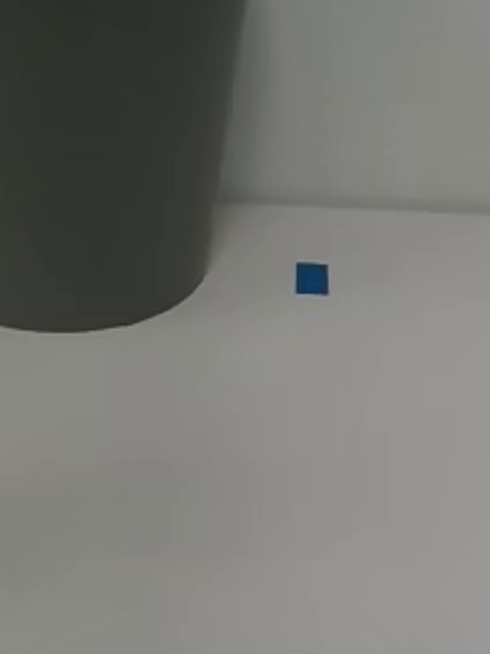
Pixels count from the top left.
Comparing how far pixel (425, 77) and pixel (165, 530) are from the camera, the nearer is pixel (165, 530).
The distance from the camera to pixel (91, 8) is 39.7 cm.
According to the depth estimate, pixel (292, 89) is 60.9 cm from the camera.
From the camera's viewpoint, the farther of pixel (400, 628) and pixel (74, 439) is pixel (74, 439).
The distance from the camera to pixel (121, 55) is 41.5 cm.
